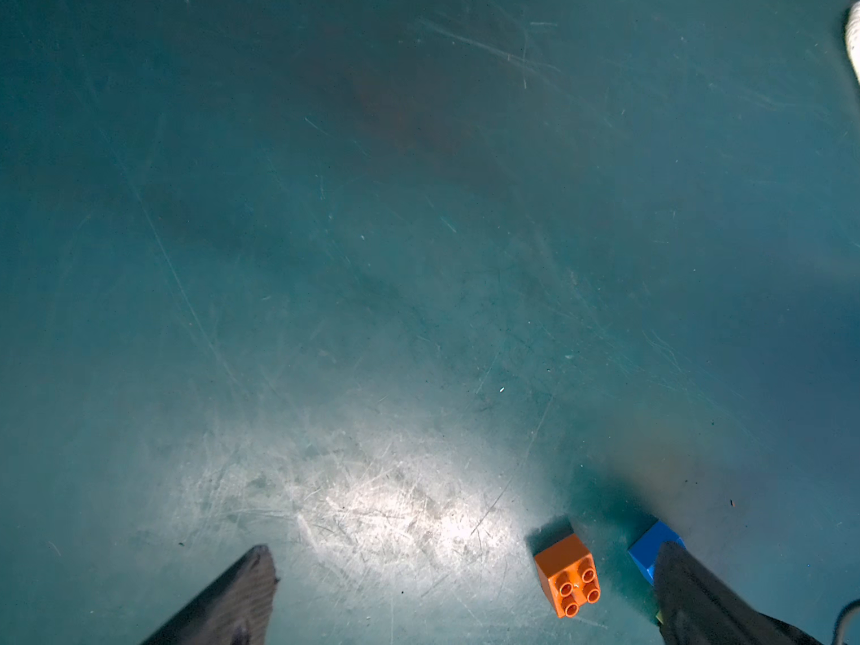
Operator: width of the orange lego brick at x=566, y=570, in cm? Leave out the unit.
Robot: 3.5
